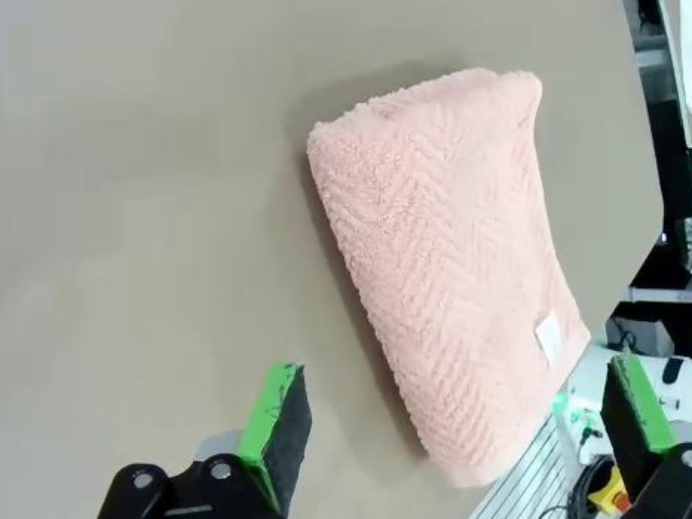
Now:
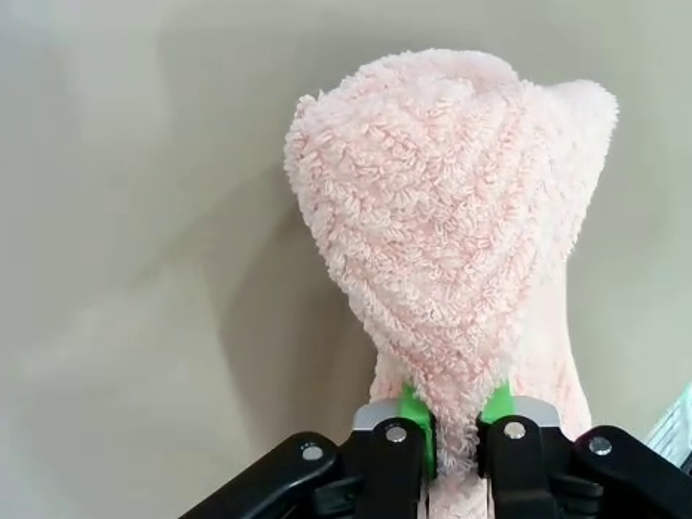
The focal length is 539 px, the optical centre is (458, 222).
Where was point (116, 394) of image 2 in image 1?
out of view
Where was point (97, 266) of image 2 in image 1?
out of view
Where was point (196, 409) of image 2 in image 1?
out of view
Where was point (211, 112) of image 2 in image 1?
out of view
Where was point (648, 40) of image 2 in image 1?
[351, 39]
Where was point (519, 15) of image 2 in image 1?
[50, 89]
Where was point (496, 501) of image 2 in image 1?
on the gripper
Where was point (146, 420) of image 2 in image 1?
out of view
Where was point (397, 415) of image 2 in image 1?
on the gripper
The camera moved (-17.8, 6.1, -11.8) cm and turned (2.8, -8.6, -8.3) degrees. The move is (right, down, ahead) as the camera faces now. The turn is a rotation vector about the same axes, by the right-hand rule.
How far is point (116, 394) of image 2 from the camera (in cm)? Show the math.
Same point in image 1: out of view, so can't triangulate
Depth ~ 17.1 cm
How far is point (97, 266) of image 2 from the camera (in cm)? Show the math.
Same point in image 1: out of view, so can't triangulate
Depth ~ 16.7 cm
